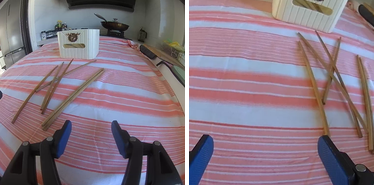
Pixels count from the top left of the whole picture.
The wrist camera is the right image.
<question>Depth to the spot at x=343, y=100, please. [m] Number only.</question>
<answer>0.223</answer>
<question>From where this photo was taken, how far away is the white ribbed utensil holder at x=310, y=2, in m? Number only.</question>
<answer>0.283</answer>
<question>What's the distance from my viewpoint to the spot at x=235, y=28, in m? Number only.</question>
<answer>0.261</answer>
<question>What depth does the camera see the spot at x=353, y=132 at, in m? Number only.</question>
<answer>0.192</answer>
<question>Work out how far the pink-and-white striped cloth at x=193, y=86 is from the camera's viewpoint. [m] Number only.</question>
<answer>0.166</answer>
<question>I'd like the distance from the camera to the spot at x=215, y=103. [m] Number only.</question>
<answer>0.163</answer>
